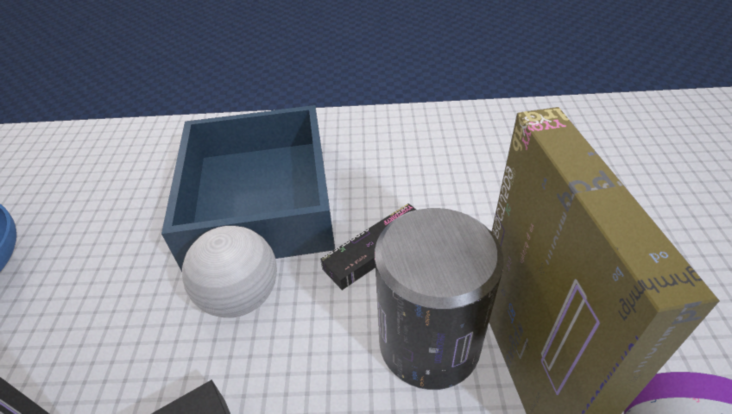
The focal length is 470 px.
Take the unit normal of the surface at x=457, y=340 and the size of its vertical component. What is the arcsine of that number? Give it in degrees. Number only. 0
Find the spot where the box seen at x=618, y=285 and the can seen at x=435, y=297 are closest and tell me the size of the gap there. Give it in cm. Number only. 1.2
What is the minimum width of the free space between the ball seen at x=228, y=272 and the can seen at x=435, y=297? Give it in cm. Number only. 8.4
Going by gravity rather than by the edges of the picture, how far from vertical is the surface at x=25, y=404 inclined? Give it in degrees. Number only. 0
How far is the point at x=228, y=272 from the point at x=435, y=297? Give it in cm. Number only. 15.4
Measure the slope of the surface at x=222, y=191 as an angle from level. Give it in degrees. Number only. 0
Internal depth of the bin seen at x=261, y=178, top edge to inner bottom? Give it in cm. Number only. 4.3
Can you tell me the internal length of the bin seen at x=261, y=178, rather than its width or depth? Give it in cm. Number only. 14.0
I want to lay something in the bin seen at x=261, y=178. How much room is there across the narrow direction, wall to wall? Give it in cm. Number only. 11.9
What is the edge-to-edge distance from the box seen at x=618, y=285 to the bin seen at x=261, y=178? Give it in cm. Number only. 12.7
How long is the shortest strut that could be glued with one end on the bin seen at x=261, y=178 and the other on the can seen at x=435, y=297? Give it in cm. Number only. 8.1
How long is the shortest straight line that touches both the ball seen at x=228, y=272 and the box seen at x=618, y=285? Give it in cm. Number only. 15.7
